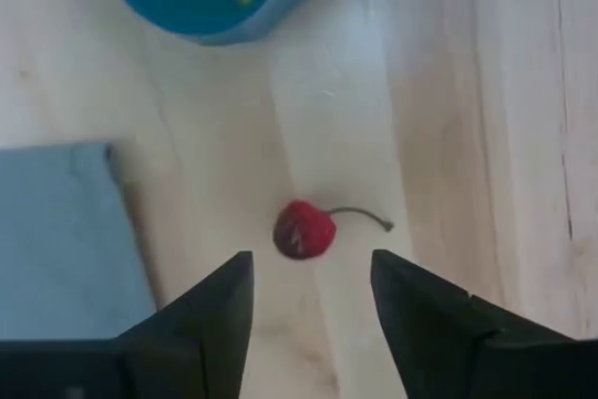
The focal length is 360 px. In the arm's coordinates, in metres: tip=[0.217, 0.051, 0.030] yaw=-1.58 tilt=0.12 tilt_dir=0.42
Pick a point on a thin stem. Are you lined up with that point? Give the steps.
Thin stem: at (342, 210)
Where the gripper would land: (310, 221)
Offset right in the image ≈ 0.014 m
Offset up in the image ≈ 0.003 m
Image right, in the arm's axes = (cos(yaw), sin(yaw)) = (cos(-1.58), sin(-1.58)) = (-0.009, -1.000)
Image up, in the arm's axes = (-sin(yaw), cos(yaw)) = (1.000, -0.009)
Move = offset right × image right + offset up × image up = 0.014 × (-0.009, -1.000) + 0.003 × (1.000, -0.009) = (0.003, -0.014) m
Target = tip + move = (0.217, 0.051) + (0.003, -0.014) = (0.220, 0.037) m
Distance to move = √(0.003² + (-0.014)²) = 0.014 m
Lined up (within 0.02 m)? 0.014 < 0.02, so yes
